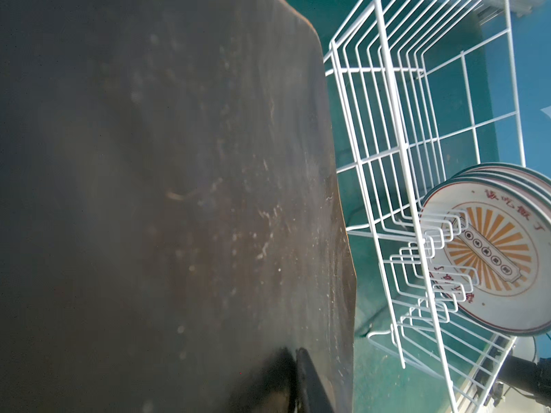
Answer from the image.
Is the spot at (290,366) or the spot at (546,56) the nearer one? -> The spot at (290,366).
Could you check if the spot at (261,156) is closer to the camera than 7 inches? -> Yes.
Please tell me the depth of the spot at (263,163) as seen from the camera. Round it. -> 3 inches.
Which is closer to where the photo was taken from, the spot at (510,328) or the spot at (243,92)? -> The spot at (243,92).
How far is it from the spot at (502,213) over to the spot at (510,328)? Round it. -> 6 inches.
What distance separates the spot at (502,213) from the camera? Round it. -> 12 inches.
